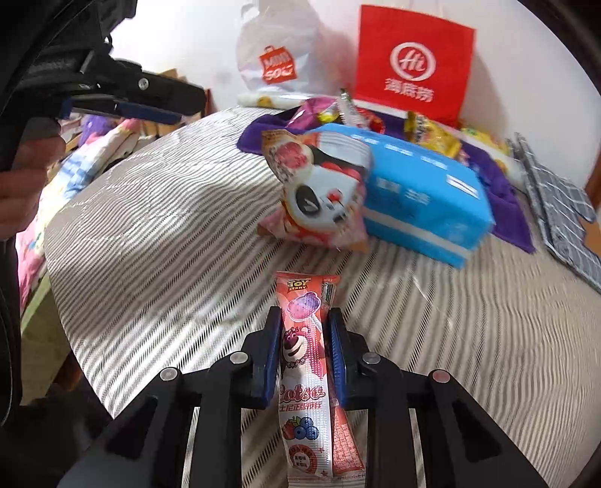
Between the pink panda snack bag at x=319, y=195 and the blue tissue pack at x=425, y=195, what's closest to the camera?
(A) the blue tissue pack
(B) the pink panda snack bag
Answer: (B)
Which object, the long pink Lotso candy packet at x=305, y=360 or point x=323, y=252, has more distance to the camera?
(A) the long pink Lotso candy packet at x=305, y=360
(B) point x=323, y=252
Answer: (B)
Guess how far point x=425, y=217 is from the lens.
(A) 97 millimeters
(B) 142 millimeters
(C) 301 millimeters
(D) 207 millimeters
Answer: (B)
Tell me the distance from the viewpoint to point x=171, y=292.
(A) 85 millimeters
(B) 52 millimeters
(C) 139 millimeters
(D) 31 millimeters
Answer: (C)
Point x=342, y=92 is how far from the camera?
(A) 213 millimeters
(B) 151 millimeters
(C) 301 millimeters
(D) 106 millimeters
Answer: (C)
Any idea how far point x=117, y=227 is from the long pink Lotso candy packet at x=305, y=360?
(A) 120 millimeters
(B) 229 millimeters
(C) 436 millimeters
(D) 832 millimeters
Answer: (B)
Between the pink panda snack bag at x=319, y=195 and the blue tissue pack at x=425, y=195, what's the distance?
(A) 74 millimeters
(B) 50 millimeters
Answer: (A)
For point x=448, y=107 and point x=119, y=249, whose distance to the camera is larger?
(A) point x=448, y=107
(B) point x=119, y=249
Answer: (A)
